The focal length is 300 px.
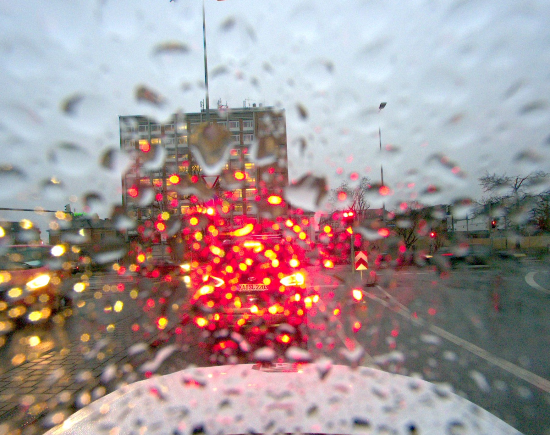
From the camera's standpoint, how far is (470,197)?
156 feet

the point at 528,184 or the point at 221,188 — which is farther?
the point at 528,184

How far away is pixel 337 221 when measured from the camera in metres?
12.7

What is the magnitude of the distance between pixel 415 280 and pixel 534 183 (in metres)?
47.4

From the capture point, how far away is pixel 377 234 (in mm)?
15296

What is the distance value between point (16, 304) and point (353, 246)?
35.8 ft

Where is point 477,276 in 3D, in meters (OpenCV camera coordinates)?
(8.99, 2.58, 13.42)

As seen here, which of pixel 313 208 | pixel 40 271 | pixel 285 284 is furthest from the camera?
pixel 313 208

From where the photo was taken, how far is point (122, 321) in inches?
232

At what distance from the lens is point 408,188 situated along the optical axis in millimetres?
11953

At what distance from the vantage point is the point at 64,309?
25.5 ft

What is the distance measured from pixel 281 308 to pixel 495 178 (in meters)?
52.4

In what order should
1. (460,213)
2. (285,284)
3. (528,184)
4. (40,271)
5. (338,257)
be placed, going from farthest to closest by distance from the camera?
(460,213), (528,184), (338,257), (40,271), (285,284)

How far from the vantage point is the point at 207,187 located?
12.9 metres

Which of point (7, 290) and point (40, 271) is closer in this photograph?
point (7, 290)

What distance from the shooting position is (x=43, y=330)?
7.34m

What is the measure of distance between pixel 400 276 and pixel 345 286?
214 cm

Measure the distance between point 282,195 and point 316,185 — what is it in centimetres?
6376

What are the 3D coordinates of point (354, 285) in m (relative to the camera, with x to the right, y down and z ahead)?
(3.23, 2.73, 12.21)

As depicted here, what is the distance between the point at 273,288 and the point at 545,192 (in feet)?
171

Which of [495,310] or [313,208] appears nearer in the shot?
[495,310]

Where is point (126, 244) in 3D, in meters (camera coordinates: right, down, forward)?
(-32.15, 5.79, 65.58)

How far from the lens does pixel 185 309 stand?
702 cm
